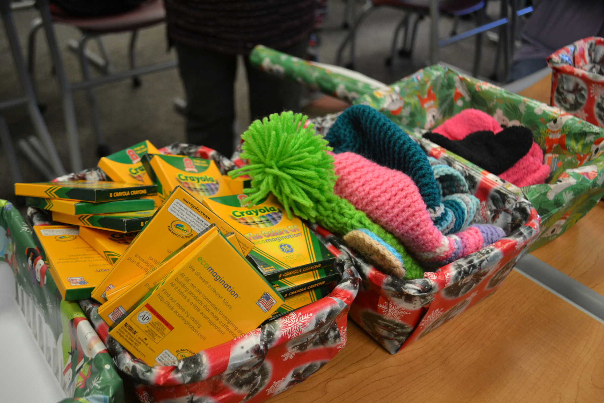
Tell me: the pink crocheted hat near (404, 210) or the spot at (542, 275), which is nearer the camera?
The pink crocheted hat near (404, 210), I think.
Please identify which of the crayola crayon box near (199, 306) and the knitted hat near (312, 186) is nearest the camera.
It looks like the crayola crayon box is nearer.
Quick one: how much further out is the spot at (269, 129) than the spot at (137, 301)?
That's about 129 mm.
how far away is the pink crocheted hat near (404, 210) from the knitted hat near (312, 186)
Straight line: 93 mm.
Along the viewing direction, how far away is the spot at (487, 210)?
Roughly 632 mm.
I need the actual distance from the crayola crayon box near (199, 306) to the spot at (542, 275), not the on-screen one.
About 427 mm.
